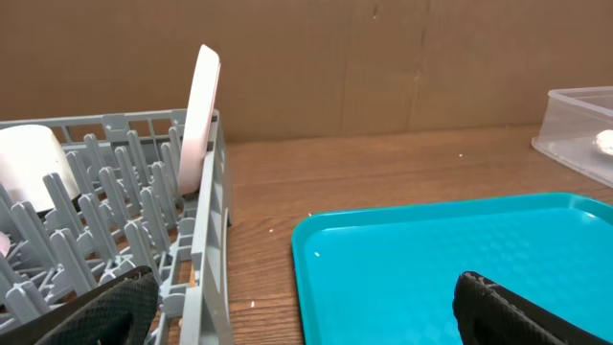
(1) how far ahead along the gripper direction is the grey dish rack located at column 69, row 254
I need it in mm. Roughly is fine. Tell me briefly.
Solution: 115 mm.
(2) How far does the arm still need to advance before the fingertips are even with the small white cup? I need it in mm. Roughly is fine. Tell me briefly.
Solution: Still 239 mm.
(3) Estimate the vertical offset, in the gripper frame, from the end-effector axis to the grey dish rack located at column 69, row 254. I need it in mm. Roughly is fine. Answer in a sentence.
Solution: The TCP, moving up or down in the gripper's own frame to center on the grey dish rack located at column 69, row 254, needs to go 89 mm down.
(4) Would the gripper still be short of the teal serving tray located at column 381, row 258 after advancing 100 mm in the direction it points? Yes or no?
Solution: Yes
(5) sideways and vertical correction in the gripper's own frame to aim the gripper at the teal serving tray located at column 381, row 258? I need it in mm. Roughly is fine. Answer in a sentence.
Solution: Shift 81 mm to the right and 159 mm down.
